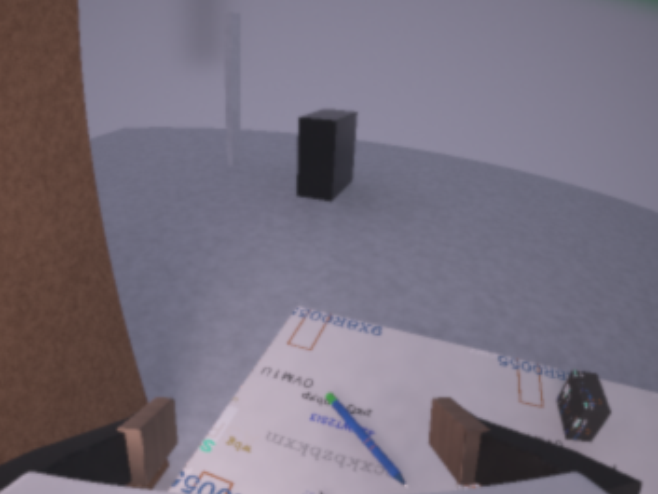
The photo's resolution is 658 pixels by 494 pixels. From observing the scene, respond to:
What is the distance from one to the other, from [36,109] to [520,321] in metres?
1.75

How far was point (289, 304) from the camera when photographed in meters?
1.62

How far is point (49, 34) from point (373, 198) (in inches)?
98.03

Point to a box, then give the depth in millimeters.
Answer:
(582,407), 343 millimeters

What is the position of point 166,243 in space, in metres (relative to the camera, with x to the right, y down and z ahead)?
(-0.838, -0.035, 2.060)

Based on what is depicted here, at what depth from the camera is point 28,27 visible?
1.298ft

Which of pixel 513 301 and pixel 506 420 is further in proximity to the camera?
pixel 513 301

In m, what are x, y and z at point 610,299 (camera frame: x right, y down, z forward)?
(1.499, 0.217, 1.866)

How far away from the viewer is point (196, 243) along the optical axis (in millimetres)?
2071

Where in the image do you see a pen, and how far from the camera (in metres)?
(366, 439), 0.347 metres

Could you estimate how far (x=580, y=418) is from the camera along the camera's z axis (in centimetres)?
34.2

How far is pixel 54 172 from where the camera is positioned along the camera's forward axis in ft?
1.64

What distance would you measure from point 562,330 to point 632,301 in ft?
2.44

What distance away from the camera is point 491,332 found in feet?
5.04

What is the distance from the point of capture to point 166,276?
5.765 ft

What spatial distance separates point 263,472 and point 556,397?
1.112ft

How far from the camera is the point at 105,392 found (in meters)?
0.66

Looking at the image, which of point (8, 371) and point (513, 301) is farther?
point (513, 301)

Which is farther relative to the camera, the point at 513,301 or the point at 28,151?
the point at 513,301
